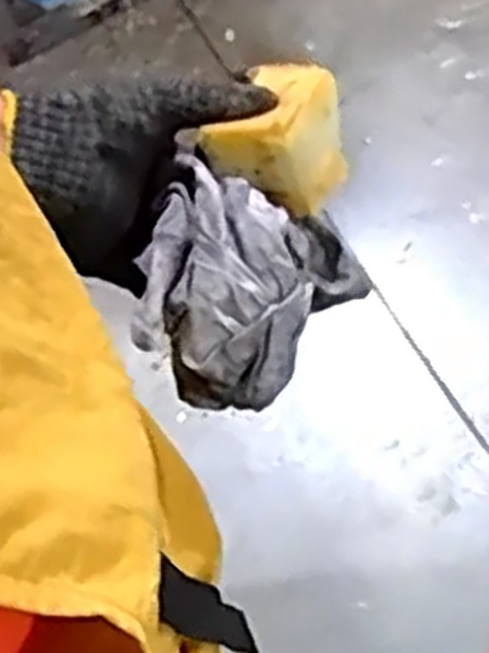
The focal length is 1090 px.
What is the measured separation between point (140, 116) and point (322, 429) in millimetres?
957

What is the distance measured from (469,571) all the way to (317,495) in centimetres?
21.3

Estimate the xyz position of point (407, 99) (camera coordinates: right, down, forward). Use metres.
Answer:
(0.258, -0.360, 1.730)

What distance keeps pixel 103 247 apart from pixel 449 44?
1338 millimetres

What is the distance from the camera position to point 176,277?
498 mm

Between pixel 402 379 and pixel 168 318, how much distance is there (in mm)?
990

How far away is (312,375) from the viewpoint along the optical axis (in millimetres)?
1460

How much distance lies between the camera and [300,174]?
0.527 m

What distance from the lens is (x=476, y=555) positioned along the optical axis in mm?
1337

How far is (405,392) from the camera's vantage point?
1.445m

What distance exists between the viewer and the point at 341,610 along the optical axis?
4.371 ft

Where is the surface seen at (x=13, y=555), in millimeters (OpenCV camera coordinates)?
(-58, 58, 275)

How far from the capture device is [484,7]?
1.772 metres

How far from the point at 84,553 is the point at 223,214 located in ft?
0.763

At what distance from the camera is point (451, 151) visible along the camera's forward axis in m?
1.655

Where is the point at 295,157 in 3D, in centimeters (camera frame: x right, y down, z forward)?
(2.5, -8.1, 52.2)

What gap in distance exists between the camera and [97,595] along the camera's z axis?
30.0 centimetres

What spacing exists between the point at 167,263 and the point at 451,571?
3.094ft
